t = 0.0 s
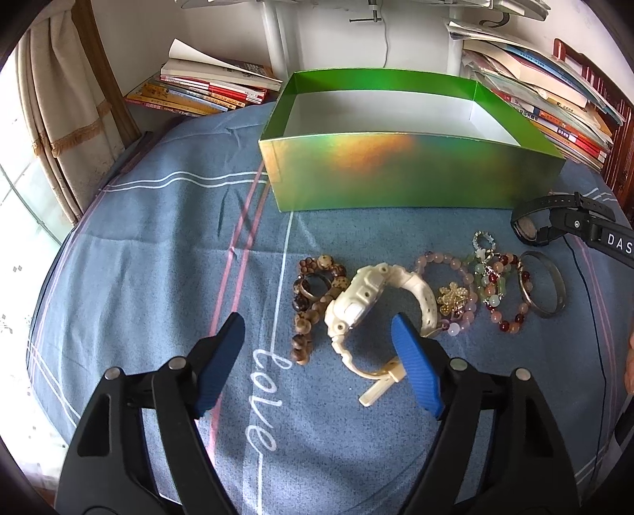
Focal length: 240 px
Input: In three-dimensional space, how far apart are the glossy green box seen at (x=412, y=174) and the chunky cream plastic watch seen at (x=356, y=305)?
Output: From the glossy green box seen at (x=412, y=174) to the chunky cream plastic watch seen at (x=356, y=305) it is 11.2 cm.
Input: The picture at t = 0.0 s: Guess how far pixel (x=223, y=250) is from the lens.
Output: The distance between the lens and pixel (x=223, y=250) is 19.4 cm.
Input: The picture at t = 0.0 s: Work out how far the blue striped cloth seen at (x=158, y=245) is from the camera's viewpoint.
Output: Looking through the camera, the blue striped cloth seen at (x=158, y=245) is about 20.7 cm away.
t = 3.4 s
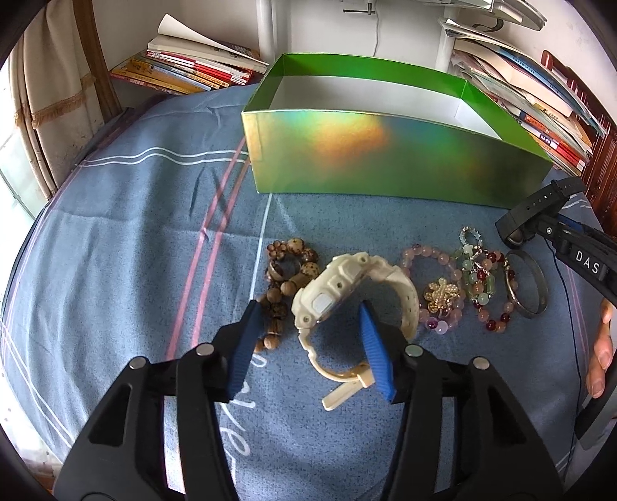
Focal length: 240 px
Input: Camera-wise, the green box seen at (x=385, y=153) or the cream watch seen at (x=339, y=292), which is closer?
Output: In the depth comparison of the green box seen at (x=385, y=153) and the cream watch seen at (x=339, y=292), the closer one is the cream watch.
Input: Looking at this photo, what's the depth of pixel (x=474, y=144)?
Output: From the look of it, pixel (x=474, y=144) is 12.8 cm from the camera.
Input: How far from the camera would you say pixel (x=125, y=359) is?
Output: Along the camera's viewing axis, pixel (x=125, y=359) is 10.8 cm out.
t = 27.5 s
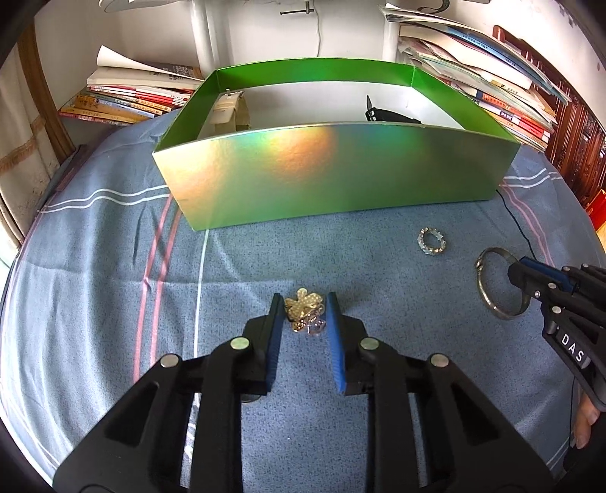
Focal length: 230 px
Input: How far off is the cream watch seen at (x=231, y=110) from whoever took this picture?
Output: Measured from the camera, the cream watch seen at (x=231, y=110) is 16.9 cm away.
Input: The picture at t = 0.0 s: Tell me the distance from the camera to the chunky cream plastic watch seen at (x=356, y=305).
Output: From the look of it, the chunky cream plastic watch seen at (x=356, y=305) is 11.3 cm from the camera.
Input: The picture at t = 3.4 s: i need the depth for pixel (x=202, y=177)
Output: From where the picture was taken, pixel (x=202, y=177) is about 20.1 cm away.
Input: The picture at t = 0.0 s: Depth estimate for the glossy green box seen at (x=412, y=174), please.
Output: The image puts the glossy green box seen at (x=412, y=174) at a depth of 16.6 cm.
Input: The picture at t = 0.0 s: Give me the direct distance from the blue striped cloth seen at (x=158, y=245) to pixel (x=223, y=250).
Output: The distance separating the blue striped cloth seen at (x=158, y=245) and pixel (x=223, y=250) is roughly 8.1 cm.
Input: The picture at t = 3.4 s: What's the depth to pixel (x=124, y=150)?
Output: The image puts pixel (x=124, y=150) at a depth of 25.2 cm.
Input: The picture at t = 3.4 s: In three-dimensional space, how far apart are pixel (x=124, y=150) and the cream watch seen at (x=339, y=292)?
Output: The distance from pixel (x=124, y=150) to the cream watch seen at (x=339, y=292) is 36.2 cm.
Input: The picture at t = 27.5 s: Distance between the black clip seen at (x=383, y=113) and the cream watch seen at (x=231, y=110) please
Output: A string stretched from the black clip seen at (x=383, y=113) to the cream watch seen at (x=231, y=110) would measure 16.8 cm.
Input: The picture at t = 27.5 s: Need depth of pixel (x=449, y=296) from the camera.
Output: The distance from the camera to pixel (x=449, y=296) comes out to 12.8 cm.
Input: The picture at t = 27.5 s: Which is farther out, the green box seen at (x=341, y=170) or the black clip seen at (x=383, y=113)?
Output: Given the green box seen at (x=341, y=170) and the black clip seen at (x=383, y=113), the farther one from the lens is the black clip.
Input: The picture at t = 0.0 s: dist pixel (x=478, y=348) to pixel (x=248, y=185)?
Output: Pixel (x=478, y=348) and pixel (x=248, y=185) are 24.6 cm apart.
